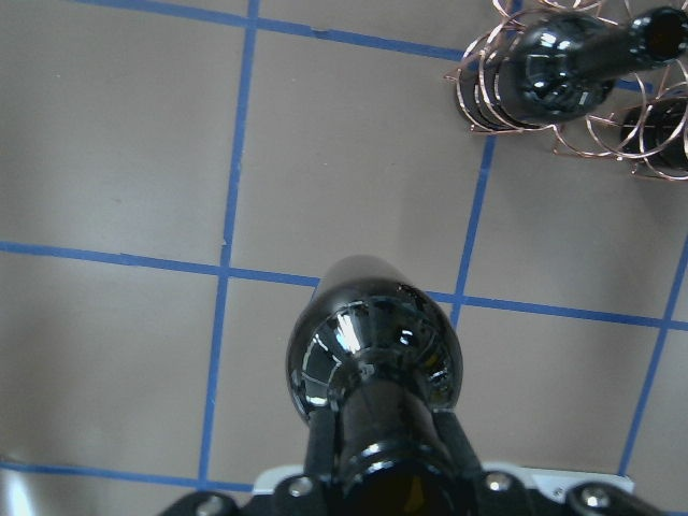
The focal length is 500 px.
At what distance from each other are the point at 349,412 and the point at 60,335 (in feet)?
1.521

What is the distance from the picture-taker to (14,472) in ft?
1.752

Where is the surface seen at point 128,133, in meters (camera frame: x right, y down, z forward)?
(-0.209, -0.114, 0.468)

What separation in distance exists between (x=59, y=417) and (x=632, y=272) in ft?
2.062

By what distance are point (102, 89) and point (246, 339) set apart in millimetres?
276

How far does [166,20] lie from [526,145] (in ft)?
1.179

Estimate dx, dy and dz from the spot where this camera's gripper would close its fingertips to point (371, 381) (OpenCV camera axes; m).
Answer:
(-0.004, -0.018, 0.004)

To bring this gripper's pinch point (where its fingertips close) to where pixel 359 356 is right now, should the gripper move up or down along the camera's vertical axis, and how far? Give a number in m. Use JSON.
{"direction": "up", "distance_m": 0.022}

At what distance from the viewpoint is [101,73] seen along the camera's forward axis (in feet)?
1.493

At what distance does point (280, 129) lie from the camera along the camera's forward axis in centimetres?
47.5

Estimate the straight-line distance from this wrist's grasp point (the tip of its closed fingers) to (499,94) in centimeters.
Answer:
27.7

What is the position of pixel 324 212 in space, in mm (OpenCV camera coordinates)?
(-26, -42, 495)

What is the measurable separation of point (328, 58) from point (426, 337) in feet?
1.139

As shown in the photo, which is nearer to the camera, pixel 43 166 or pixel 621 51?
pixel 621 51

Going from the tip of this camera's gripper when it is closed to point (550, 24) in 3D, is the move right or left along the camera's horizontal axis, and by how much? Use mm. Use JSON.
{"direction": "right", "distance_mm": 118}

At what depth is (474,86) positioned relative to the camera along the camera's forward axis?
16.29 inches

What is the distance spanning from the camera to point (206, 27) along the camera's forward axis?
45.2cm

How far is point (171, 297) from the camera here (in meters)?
0.503

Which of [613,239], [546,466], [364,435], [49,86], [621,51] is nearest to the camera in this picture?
[364,435]

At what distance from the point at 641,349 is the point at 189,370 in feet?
1.615

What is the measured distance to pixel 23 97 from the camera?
1.492 ft

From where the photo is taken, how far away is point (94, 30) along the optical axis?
447 mm

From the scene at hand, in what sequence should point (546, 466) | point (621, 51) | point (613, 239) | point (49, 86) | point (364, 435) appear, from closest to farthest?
point (364, 435) → point (621, 51) → point (49, 86) → point (613, 239) → point (546, 466)

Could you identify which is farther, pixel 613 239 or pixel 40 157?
pixel 613 239

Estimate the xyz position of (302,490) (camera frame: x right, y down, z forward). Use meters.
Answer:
(-0.011, 0.053, 0.110)

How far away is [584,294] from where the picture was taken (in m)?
0.531

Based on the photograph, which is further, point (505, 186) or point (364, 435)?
point (505, 186)
